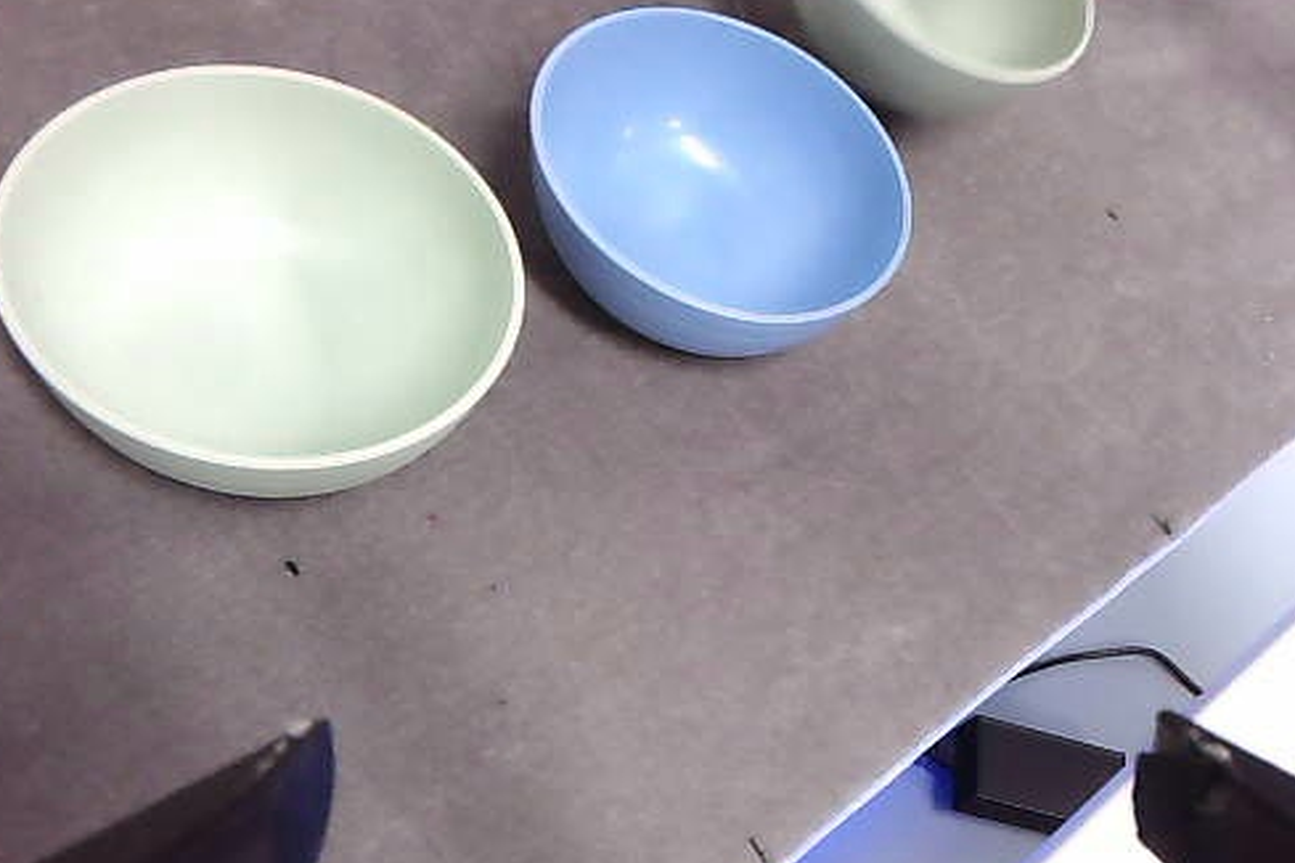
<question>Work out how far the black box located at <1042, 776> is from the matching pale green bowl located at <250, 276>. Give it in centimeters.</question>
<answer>around 111.5 centimeters</answer>
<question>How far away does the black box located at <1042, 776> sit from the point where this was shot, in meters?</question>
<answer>around 1.318 meters</answer>
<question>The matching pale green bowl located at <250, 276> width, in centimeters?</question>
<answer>around 13.8 centimeters</answer>
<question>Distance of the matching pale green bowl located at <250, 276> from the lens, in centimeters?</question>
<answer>around 38.1 centimeters</answer>
